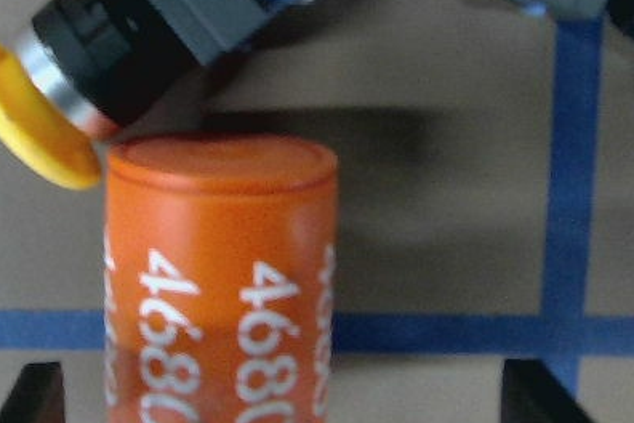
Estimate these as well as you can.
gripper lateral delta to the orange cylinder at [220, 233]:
left 0.014 m
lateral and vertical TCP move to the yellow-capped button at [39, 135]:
left 0.049 m, up 0.054 m
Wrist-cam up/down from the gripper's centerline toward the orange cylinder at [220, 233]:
up
